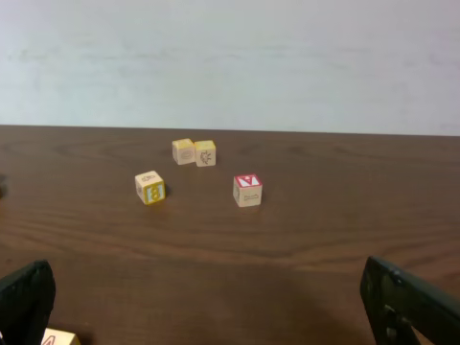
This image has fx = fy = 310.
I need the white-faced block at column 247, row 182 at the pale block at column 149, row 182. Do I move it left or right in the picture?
left

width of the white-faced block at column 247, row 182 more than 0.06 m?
Nope

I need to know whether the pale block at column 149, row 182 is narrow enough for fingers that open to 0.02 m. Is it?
Nope

